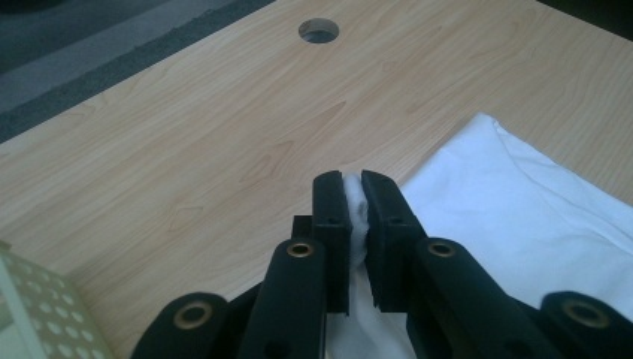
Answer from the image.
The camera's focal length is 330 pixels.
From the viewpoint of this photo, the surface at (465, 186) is twenty-eight centimetres away.
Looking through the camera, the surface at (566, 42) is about thirty-eight centimetres away.
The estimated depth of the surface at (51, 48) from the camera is one hundred twenty-seven centimetres.
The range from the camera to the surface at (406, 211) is eight centimetres.
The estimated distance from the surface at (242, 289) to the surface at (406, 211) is nineteen centimetres.
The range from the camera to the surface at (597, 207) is twenty-seven centimetres.
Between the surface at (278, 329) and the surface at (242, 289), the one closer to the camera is the surface at (278, 329).
